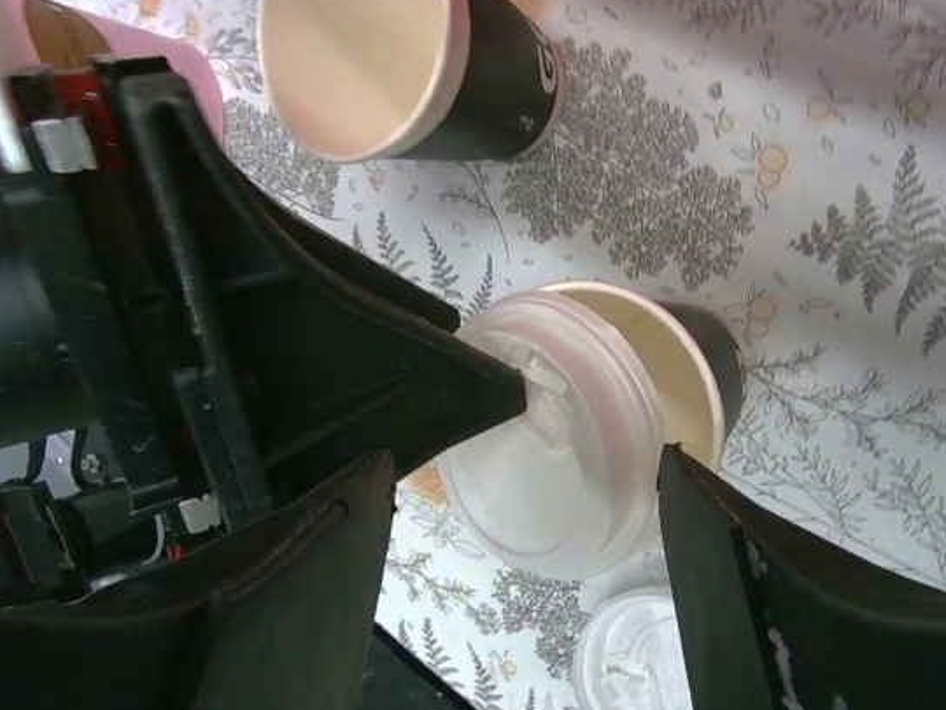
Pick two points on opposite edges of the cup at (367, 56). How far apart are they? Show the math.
Physical span ≈ 11.9 cm
Endpoints: (260, 56), (556, 56)
Span in pixels = 556 − 260 = 296 px
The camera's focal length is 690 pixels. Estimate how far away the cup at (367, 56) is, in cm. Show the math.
Depth = focal length × physical span ÷ span in pixels = 690 × 11.9 ÷ 296 = 27.7 cm
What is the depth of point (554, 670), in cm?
35.9
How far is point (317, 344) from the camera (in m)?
0.158
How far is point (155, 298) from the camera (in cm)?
13.8
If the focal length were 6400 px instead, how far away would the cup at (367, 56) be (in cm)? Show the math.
Depth = focal length × physical span ÷ span in pixels = 6400 × 11.9 ÷ 296 = 257.3 cm
